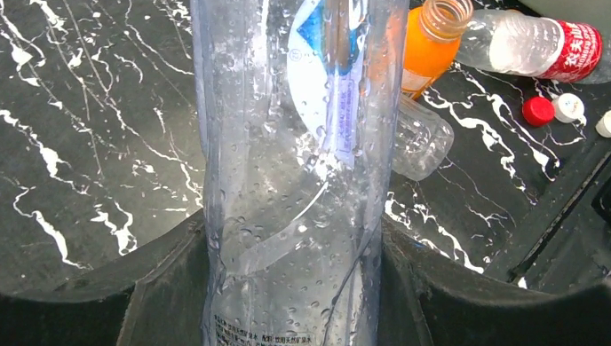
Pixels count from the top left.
Along the camera's viewing axis, the point at [280, 305] is 10.5 centimeters out.
Along the camera's viewing axis, the point at [236, 212] is 10.4 centimeters out.
Along the camera's viewing axis, the point at [591, 198] is 42.2 centimeters out.
Along the camera's viewing axis, the point at [157, 58] is 37.2 centimeters out.
Along the camera's viewing axis, the point at [414, 189] is 38.3 centimeters out.
Along the camera's viewing axis, the point at [34, 34] is 35.6 centimeters out.
